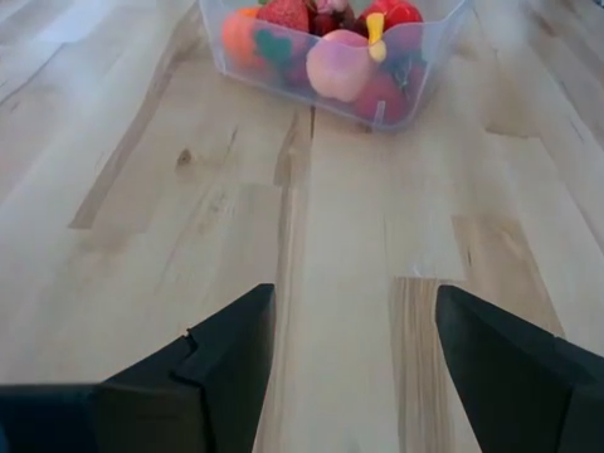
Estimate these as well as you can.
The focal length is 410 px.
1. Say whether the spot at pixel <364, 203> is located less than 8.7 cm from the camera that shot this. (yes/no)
No
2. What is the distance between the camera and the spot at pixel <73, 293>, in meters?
Somewhere near 0.184 m.
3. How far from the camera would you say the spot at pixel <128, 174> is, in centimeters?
22.7 cm.
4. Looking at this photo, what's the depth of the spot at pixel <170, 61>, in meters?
I'd say 0.294 m.
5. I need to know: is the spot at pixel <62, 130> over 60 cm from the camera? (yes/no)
No
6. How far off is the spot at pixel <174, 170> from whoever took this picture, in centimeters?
22.8 cm from the camera.
